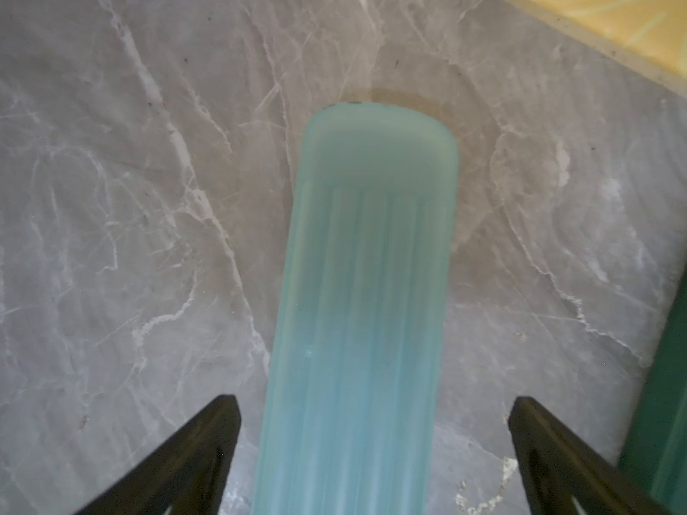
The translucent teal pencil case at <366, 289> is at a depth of 5.8 inches.
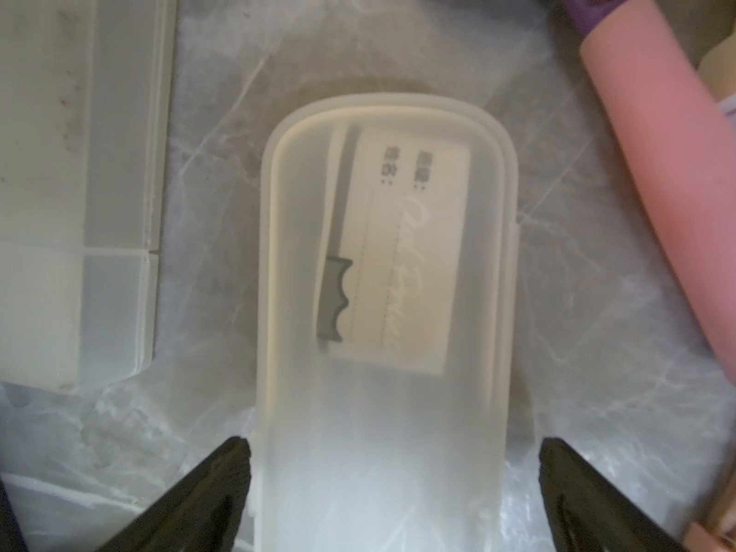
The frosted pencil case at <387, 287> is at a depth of 4.1 inches.
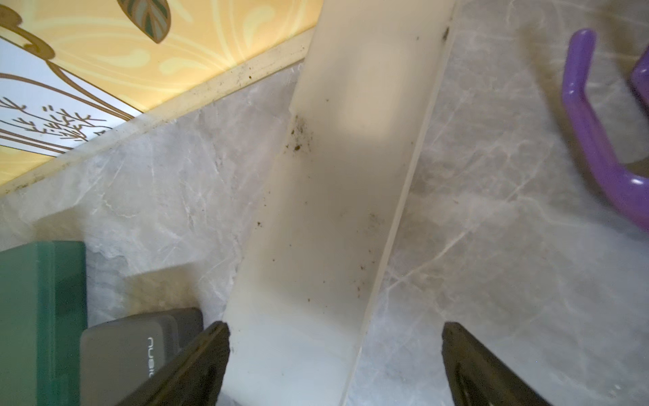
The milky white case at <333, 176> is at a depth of 4.6 inches.
